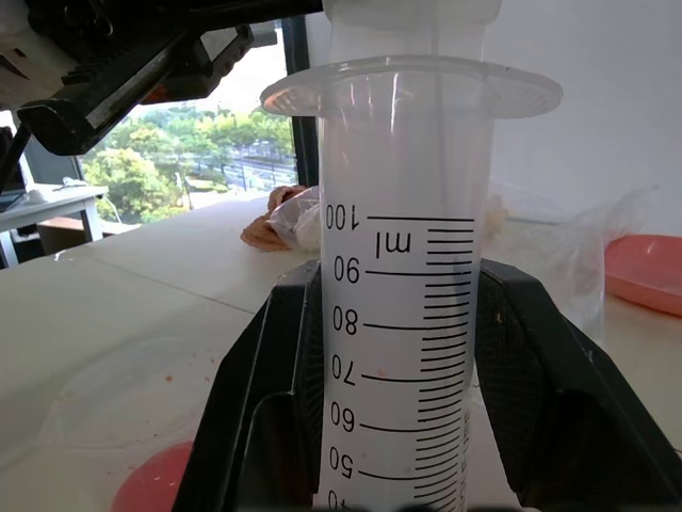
What's the 3D distance the spot at 478,371 to the spot at 364,243 (metres)? Use a full sentence.
=> The distance from the spot at 478,371 to the spot at 364,243 is 0.037 m.
So how far away from us is the spot at 281,342 in this picture (metres)? Use a full sentence.
=> The spot at 281,342 sits 0.069 m from the camera.
For this image, determine the depth of the spot at 364,243. In metres, please. Use a full sentence.
=> Along the camera's viewing axis, the spot at 364,243 is 0.079 m out.
